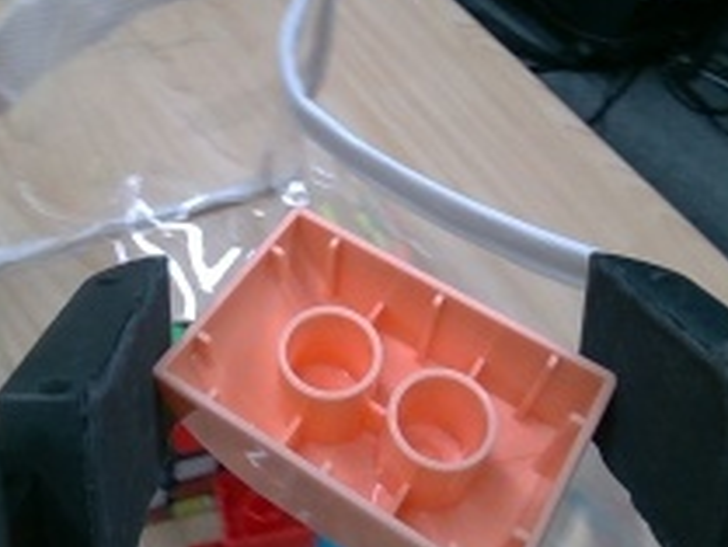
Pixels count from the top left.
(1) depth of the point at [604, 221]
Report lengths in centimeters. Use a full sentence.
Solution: From where the picture was taken, the point at [604, 221] is about 47 centimeters away.
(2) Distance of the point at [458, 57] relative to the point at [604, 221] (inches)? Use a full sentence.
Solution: The actual distance between the point at [604, 221] and the point at [458, 57] is close to 6 inches.
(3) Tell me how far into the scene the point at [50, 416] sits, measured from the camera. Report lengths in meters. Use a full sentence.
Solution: The camera is separated from the point at [50, 416] by 0.06 meters.
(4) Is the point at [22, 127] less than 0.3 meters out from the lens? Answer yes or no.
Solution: no
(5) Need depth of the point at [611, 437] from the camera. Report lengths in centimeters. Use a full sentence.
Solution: From the viewpoint of this photo, the point at [611, 437] is 9 centimeters away.
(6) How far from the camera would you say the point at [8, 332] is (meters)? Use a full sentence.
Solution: Seen from the camera, the point at [8, 332] lies at a depth of 0.33 meters.
